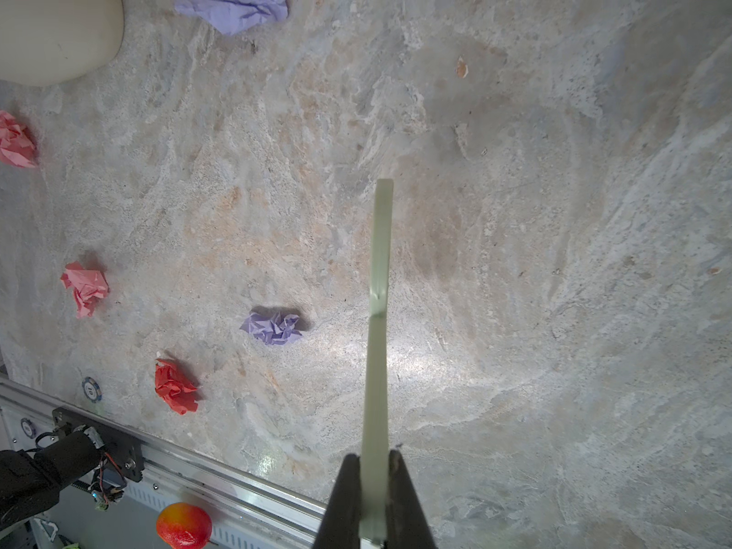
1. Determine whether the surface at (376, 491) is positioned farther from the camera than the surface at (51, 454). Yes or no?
No
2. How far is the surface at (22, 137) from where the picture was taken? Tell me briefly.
The surface at (22, 137) is at a depth of 39.4 cm.
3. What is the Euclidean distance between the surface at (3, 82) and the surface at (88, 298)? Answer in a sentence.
Between the surface at (3, 82) and the surface at (88, 298), the distance is 27.0 cm.
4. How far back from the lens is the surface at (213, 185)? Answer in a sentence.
The camera's distance to the surface at (213, 185) comes out to 31.7 cm.
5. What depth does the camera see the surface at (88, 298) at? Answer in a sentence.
Measured from the camera, the surface at (88, 298) is 40.0 cm away.
